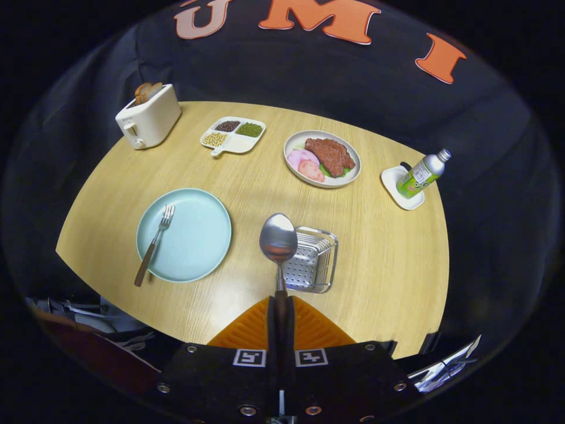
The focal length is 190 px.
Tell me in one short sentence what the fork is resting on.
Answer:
The fork is resting on the pale blue plate.
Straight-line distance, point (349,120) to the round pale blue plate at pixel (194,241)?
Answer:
roughly 26.0 in
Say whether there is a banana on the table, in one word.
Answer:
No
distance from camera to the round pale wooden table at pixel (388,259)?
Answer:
roughly 14.0 in
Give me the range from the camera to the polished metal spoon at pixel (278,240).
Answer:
roughly 7.4 in
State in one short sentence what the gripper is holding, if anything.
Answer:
The gripper is holding a metal spoon with a dark handle.
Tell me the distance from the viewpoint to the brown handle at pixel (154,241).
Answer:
roughly 12.0 in
